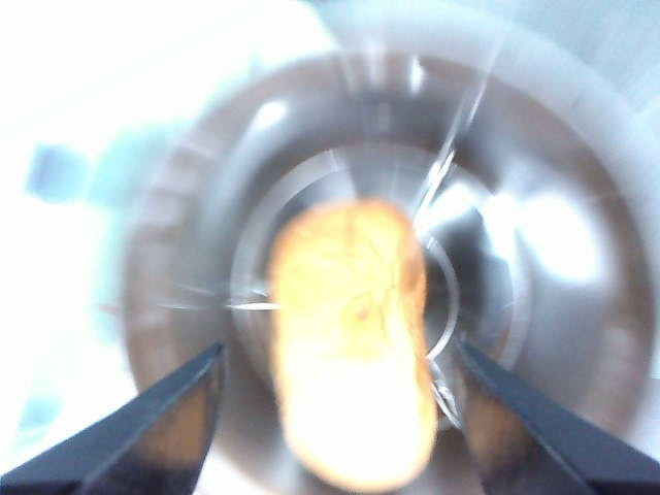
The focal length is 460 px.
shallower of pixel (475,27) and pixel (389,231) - pixel (389,231)
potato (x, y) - (353,341)
